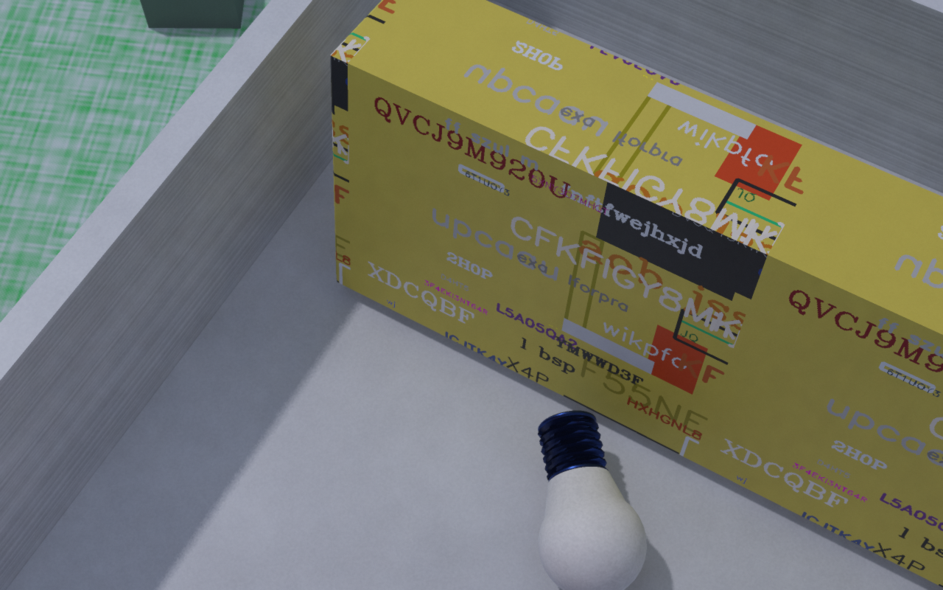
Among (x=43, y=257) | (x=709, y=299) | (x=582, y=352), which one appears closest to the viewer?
(x=709, y=299)

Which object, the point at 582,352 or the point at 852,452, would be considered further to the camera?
the point at 582,352

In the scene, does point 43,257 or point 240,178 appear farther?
point 43,257

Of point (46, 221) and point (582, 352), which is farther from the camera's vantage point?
point (46, 221)

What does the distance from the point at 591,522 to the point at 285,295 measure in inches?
4.87

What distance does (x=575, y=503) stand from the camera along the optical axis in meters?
0.364

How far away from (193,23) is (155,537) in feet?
0.602

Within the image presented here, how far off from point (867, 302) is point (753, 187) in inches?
1.52

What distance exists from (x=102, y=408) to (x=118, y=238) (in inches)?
2.25

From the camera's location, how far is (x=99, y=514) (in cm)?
39.1

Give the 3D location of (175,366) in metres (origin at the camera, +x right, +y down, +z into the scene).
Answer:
(-0.087, 0.021, 0.413)

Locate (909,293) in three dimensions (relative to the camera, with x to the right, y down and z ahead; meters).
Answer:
(0.097, 0.000, 0.314)

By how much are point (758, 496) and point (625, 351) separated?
0.198 ft

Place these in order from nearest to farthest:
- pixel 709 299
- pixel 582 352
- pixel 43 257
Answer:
pixel 709 299, pixel 582 352, pixel 43 257

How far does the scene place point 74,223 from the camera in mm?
442

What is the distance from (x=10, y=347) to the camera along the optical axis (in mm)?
336

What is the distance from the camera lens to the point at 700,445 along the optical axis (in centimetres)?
38.4

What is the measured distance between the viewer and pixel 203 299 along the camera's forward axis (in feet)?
1.347

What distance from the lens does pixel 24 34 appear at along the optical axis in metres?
0.481

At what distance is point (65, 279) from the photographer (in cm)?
34.5

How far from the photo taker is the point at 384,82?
34.5 cm

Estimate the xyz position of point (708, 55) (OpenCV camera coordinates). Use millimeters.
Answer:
(75, -76, 448)

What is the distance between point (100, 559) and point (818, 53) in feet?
0.830
